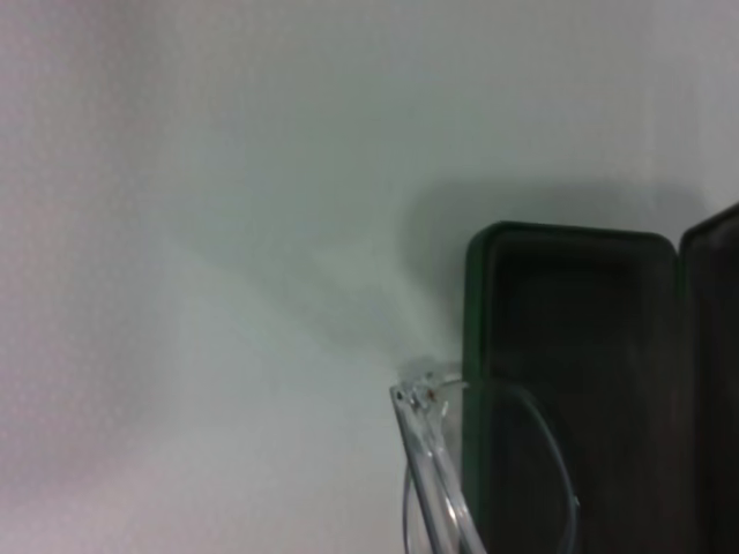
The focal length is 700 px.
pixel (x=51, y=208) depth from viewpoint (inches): 7.3
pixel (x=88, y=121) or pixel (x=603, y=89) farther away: pixel (x=603, y=89)
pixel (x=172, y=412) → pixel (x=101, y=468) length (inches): 0.9
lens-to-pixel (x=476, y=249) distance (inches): 8.3
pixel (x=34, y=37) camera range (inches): 7.4
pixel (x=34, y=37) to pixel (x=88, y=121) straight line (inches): 1.0
